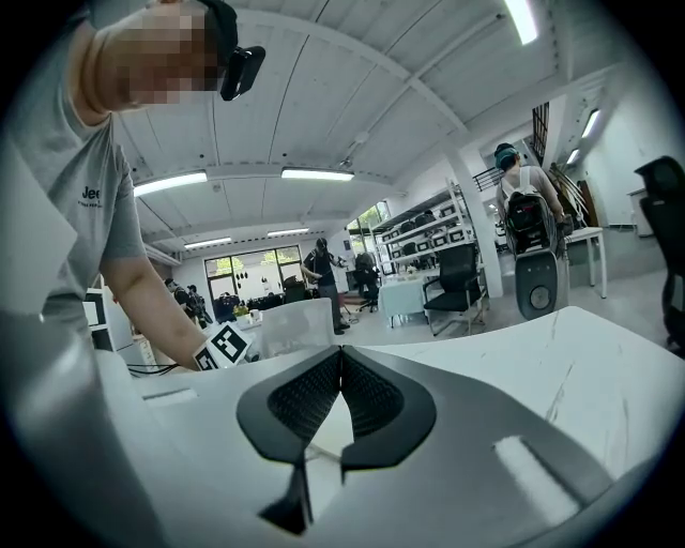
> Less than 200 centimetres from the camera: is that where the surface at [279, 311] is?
yes
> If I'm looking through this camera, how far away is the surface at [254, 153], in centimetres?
185.7 centimetres
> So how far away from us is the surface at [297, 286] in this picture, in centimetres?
221.4 centimetres
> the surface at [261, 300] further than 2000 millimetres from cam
yes
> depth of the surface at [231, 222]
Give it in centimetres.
346.7 centimetres
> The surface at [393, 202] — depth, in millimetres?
6673 millimetres
